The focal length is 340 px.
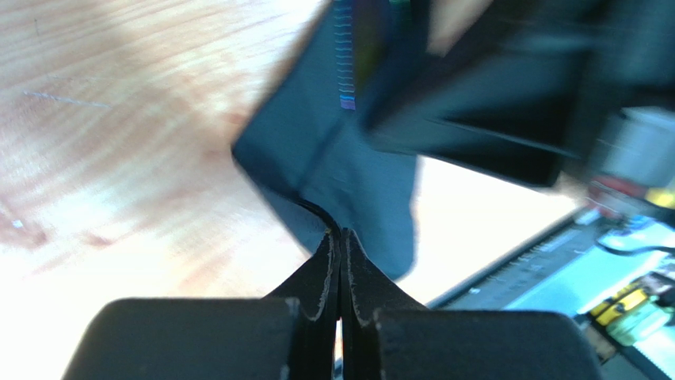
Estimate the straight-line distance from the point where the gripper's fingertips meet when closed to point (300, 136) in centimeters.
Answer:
4.8

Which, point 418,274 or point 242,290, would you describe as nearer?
point 242,290

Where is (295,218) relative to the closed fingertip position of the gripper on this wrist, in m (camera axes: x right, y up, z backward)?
(-0.025, 0.005, -0.035)

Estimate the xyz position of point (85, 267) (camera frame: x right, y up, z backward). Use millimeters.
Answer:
(-112, -32, -148)

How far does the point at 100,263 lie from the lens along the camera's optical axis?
150 mm

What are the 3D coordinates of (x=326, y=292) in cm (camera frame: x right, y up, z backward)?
(-0.4, -2.3, -8.0)

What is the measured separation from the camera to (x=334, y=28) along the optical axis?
0.133 meters

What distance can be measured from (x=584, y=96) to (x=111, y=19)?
141mm

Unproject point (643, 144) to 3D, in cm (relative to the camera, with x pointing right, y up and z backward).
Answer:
(7.7, 1.3, -8.7)

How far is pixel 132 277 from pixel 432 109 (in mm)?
156

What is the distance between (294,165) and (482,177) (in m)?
0.153

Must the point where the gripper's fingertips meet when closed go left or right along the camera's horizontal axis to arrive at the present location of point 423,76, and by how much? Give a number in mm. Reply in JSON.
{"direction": "right", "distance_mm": 32}

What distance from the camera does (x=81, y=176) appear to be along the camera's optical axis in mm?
124

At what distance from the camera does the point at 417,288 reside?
1.052 ft

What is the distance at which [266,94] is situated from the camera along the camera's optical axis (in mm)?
137

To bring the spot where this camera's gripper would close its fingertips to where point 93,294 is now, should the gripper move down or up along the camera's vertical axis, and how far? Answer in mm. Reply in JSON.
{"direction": "down", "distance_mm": 29}

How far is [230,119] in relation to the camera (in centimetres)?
13.7

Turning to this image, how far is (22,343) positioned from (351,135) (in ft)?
0.596

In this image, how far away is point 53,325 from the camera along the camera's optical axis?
159 millimetres

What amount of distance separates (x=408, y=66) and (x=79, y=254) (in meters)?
0.165

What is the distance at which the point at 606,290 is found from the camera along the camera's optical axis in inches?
31.30

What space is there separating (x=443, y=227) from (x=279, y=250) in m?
0.136

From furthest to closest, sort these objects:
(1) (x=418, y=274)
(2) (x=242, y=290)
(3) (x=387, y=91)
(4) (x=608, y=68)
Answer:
1. (1) (x=418, y=274)
2. (2) (x=242, y=290)
3. (3) (x=387, y=91)
4. (4) (x=608, y=68)

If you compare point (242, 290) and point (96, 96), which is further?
point (242, 290)

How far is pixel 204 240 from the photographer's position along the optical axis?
6.65 inches

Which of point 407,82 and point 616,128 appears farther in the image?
point 407,82

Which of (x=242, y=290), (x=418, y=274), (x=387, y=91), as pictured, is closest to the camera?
(x=387, y=91)
